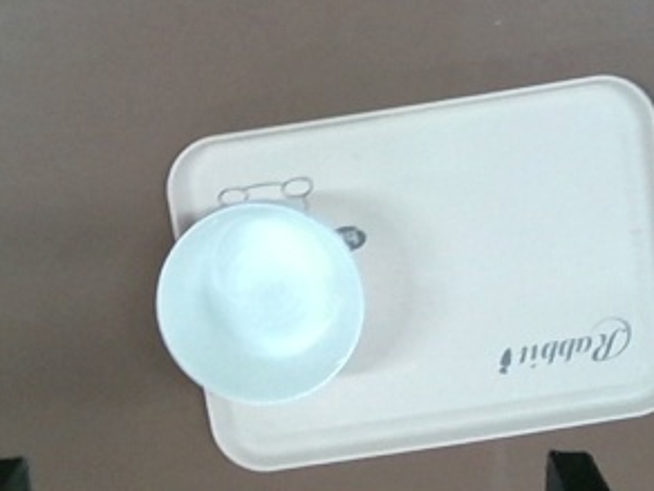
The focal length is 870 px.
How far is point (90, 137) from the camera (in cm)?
54.6
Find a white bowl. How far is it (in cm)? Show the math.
Pixel: (258, 290)
Opposite edges: (157, 303), (363, 303)
Size in pixels = 363 − 157 = 206 px
Physical size ≈ 12.0 cm
Distance from the camera = focal length × physical size / size in pixels = 870 × 12.0 / 206 = 50.7 cm
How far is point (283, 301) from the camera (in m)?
0.537
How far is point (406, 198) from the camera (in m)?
0.546
